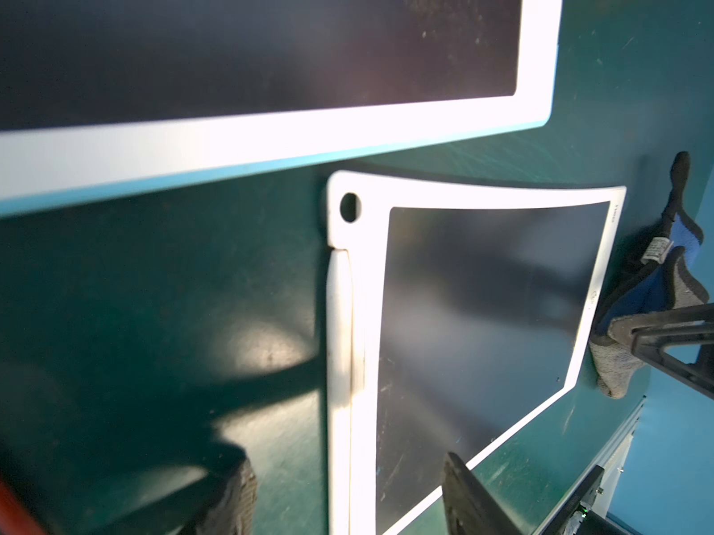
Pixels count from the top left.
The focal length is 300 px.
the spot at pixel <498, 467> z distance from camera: 208 mm
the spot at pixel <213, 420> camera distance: 79 mm
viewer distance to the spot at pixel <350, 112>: 81 mm
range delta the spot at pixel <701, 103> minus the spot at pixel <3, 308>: 231 mm
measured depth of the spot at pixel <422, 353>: 124 mm
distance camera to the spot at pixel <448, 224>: 116 mm
